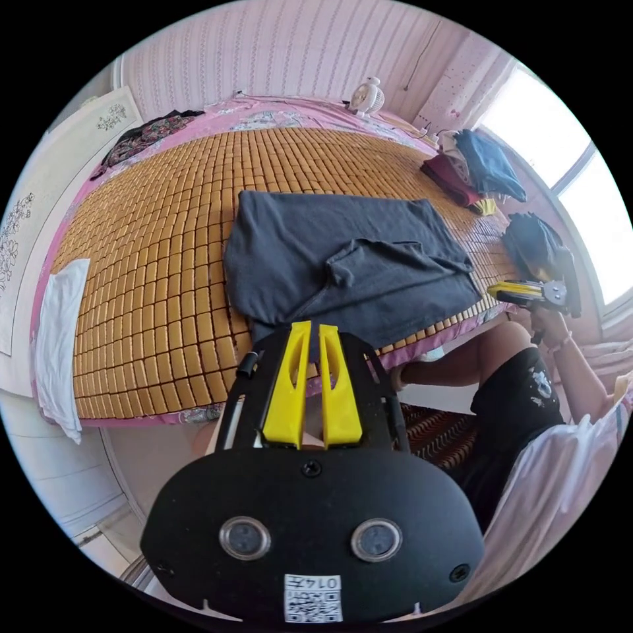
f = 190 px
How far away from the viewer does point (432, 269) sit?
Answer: 364 millimeters
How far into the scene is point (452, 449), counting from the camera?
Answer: 304 millimeters
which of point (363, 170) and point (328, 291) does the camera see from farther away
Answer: point (363, 170)
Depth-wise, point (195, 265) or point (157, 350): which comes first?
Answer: point (157, 350)
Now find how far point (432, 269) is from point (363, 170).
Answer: 389 millimeters
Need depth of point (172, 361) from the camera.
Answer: 225 millimeters
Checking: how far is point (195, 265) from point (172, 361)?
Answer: 165 millimeters
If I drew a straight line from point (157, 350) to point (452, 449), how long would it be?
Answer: 624 millimeters
